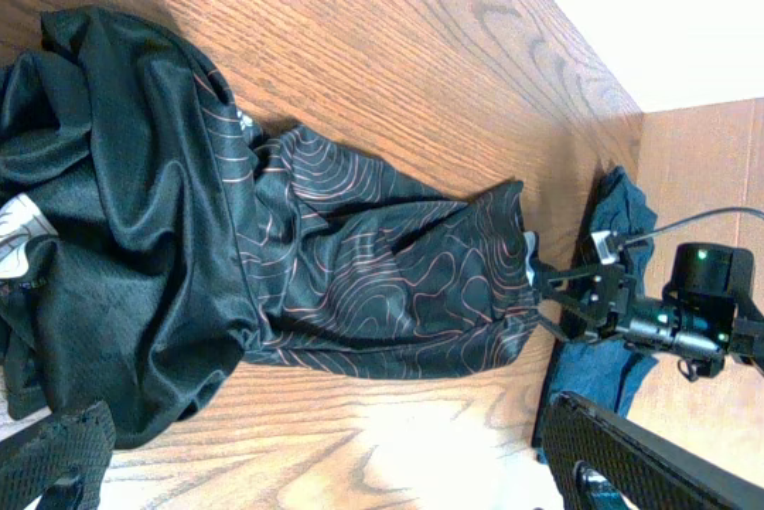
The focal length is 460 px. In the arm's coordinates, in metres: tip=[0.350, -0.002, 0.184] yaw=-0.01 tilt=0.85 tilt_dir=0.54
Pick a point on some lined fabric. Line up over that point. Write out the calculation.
Lined fabric: at (232, 245)
Going straight down, the gripper lands at: (94, 317)
Gap right in the picture ≈ 0.075 m
Gap up in the picture ≈ 0.030 m
Picture right, in the arm's axes = (cos(yaw), sin(yaw)) = (cos(-0.01), sin(-0.01)) = (1.000, -0.010)
Picture up, in the arm's axes = (-sin(yaw), cos(yaw)) = (0.010, 1.000)
Move = gap right × picture right + gap up × picture up = 0.075 × (1.000, -0.010) + 0.030 × (0.010, 1.000) = (0.075, 0.029) m
Goal = tip + move = (0.350, -0.002) + (0.075, 0.029) = (0.425, 0.027) m
Length of the move = √(0.075² + 0.029²) = 0.080 m
Lined up already (within 0.02 m)? 0.080 ≥ 0.02, so no
